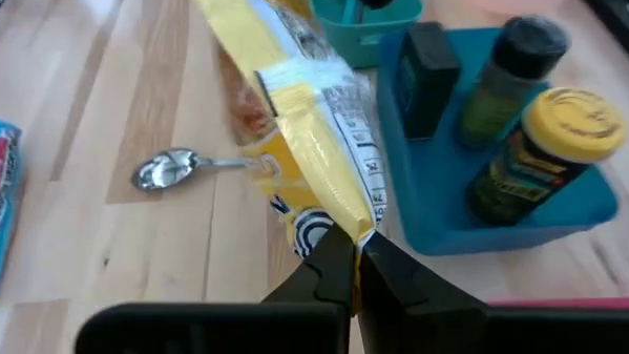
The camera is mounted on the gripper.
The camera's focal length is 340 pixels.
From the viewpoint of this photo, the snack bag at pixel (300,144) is 99mm away.
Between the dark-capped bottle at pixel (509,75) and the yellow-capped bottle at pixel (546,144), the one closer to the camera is the yellow-capped bottle.
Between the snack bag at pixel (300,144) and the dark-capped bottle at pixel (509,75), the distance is 207mm.
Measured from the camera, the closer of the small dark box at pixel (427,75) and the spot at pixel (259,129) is the spot at pixel (259,129).
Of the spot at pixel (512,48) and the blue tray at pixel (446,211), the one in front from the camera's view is the spot at pixel (512,48).
